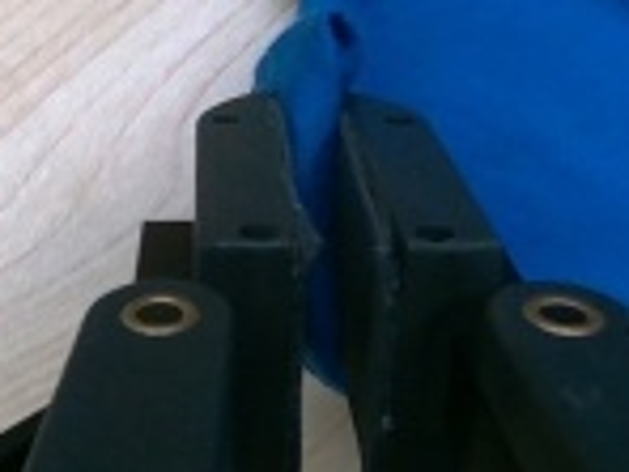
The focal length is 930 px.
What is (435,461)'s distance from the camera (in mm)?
91

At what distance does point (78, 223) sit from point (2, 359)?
25 millimetres

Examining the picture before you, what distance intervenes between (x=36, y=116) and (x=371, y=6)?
6.1 centimetres

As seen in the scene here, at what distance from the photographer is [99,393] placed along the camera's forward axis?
6.7 centimetres

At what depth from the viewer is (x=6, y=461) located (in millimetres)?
71

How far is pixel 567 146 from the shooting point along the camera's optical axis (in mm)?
146

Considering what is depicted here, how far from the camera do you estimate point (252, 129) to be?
4.20 inches

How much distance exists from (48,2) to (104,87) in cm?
2.1

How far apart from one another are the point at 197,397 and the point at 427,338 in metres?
0.027

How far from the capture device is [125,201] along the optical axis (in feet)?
0.498

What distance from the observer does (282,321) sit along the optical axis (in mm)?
84

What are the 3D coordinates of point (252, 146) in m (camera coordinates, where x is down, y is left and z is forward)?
(-0.010, 0.007, 0.101)

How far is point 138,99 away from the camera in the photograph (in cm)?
15.7

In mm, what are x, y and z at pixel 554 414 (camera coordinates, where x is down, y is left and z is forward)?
(12, -16, 66)

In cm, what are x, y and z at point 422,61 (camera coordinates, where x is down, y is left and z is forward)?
(-2.9, -1.8, 15.4)

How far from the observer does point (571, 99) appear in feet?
0.489

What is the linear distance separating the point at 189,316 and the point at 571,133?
0.090 meters

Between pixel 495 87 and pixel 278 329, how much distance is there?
0.080m
